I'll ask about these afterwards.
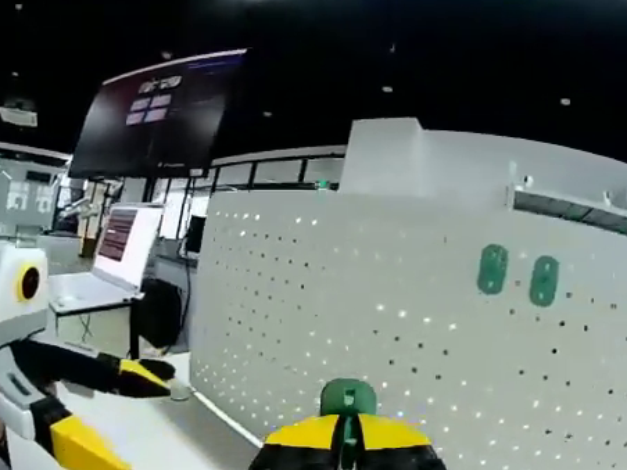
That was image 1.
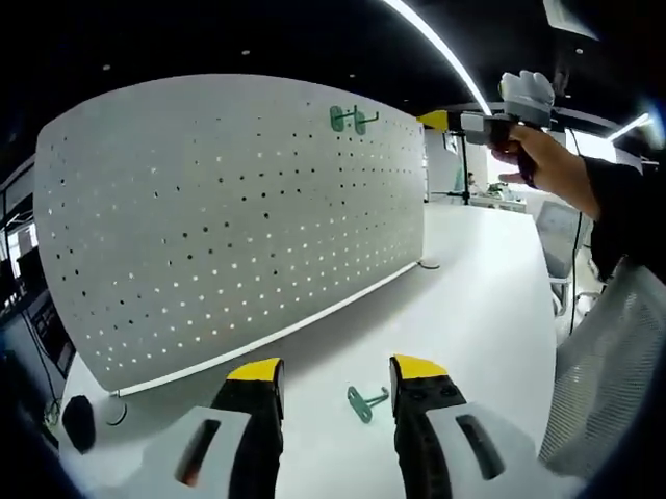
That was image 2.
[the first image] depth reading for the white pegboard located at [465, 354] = 0.23 m.
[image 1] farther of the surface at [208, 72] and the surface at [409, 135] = The surface at [409, 135].
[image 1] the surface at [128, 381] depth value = 0.18 m.
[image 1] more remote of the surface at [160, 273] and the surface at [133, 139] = The surface at [160, 273].
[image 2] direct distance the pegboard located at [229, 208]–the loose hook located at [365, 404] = 0.25 m.
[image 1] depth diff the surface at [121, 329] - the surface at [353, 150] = -0.78 m.
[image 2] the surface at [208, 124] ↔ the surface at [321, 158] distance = 0.16 m.
